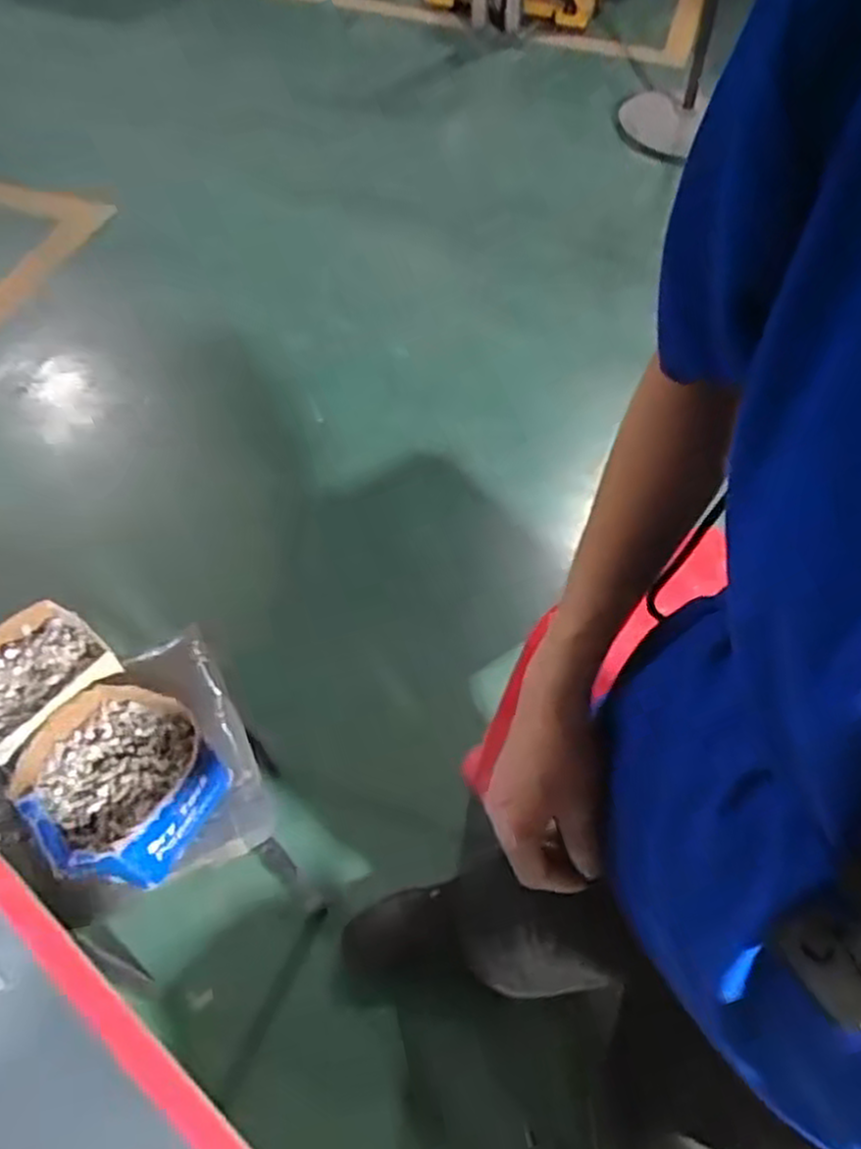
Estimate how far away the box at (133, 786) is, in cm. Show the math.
Edges: (176, 699), (58, 875)
Actual size ≈ 20.4 cm
Size in the image = √((176 − 58)² + (875 − 699)²) = 212 px
Focal length ≈ 780 px
Depth = focal length × actual size ÷ size in the image = 780 × 20.4 ÷ 212 = 75.1 cm
